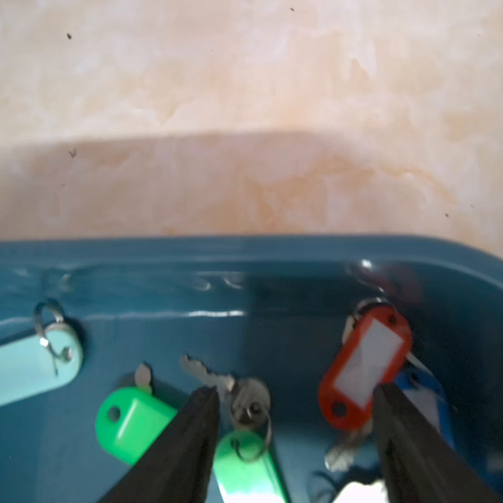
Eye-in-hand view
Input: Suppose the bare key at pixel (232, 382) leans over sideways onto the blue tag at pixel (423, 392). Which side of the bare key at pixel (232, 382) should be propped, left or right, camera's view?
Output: right
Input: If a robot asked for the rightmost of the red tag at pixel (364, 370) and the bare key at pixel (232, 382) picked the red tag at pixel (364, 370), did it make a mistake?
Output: no
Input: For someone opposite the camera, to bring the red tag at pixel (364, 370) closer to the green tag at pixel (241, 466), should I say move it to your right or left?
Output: right
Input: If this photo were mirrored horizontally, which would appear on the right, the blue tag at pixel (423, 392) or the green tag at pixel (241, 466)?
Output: the green tag
